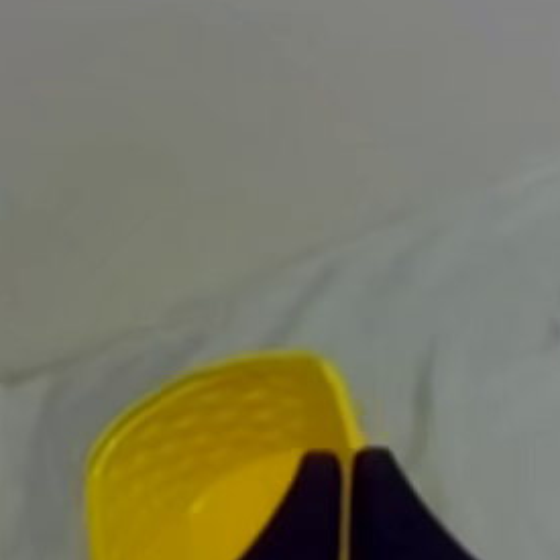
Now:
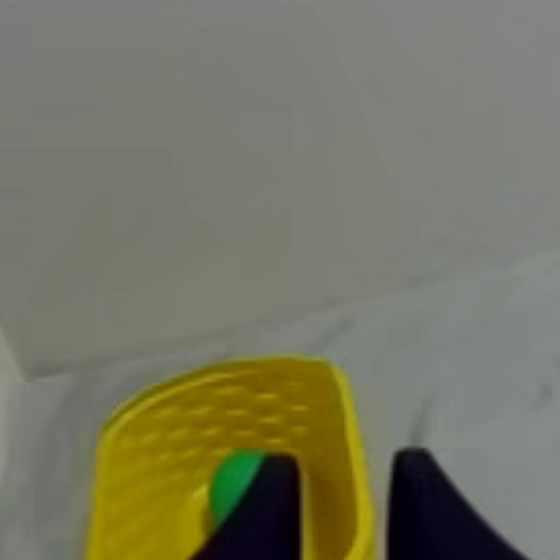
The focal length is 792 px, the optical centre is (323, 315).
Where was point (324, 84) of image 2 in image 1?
[262, 29]
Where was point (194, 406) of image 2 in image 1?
[180, 415]
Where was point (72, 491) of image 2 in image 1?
[70, 511]
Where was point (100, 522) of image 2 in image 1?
out of view
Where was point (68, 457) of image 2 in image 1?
[59, 471]
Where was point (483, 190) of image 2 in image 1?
[454, 112]
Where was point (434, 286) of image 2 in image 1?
[414, 219]
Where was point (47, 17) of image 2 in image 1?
out of view
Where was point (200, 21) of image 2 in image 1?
out of view
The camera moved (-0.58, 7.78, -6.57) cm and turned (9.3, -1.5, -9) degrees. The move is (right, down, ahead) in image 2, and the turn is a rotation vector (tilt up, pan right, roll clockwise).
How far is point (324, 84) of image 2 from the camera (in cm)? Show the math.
Same point in image 1: (262, 29)
Lens distortion: too large to triangulate
Depth by eye: about 70.1 cm
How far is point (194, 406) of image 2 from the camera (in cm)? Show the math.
Same point in image 1: (180, 415)
Lens distortion: small
With the camera's turn undone = (180, 415) rotated by (-9.3, 1.5, 9) degrees = (173, 525)
Shift in y = 525 - 406 = 119 px
Pixels from centre = 525 - 315 = 210 px
Depth = (focal length * move down - pixels from centre * move ahead) / shift = (792 * 7.78 - 210 * (-6.57)) / 119 = (6161.76 - (-1379.7)) / 119 = 7541.46 / 119 = 63.4 cm
